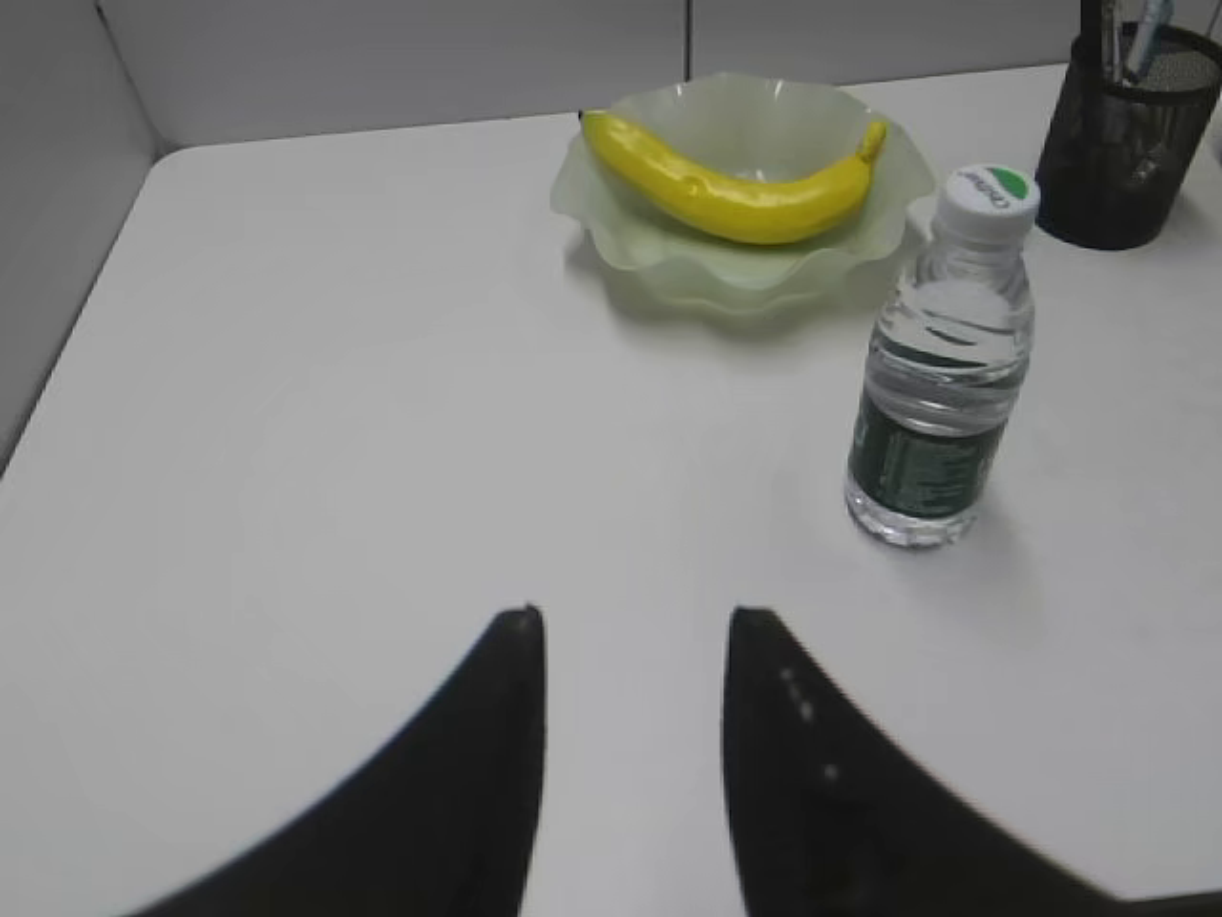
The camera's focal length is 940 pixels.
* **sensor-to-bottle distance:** 34.0 centimetres
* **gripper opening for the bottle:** 5.6 centimetres
